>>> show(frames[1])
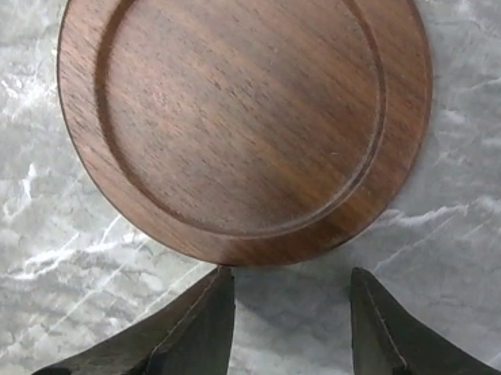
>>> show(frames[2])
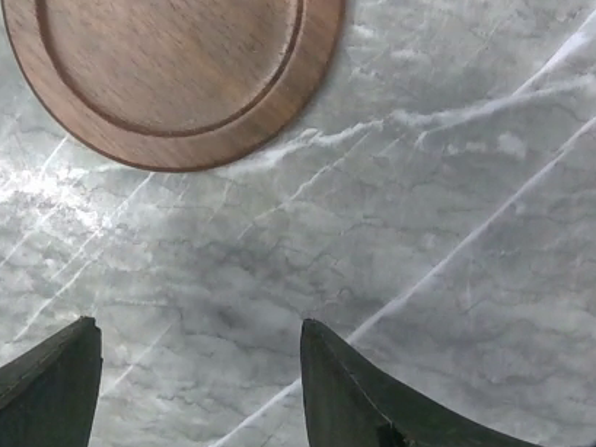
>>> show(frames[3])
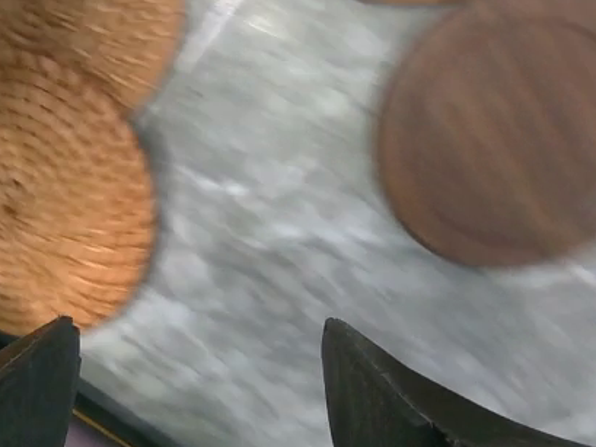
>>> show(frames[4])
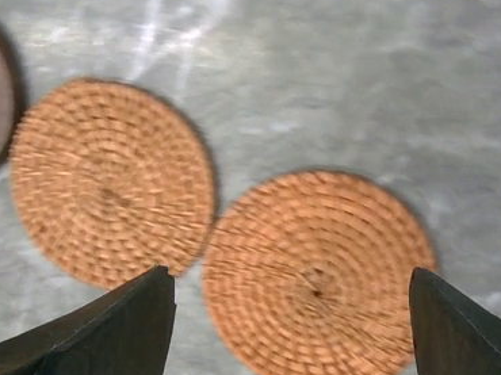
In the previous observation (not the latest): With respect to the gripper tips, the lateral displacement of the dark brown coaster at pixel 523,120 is 100mm right.
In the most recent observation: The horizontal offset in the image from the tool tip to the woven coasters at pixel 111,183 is 85mm left.
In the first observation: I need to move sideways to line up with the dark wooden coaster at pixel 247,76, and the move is 10mm left.
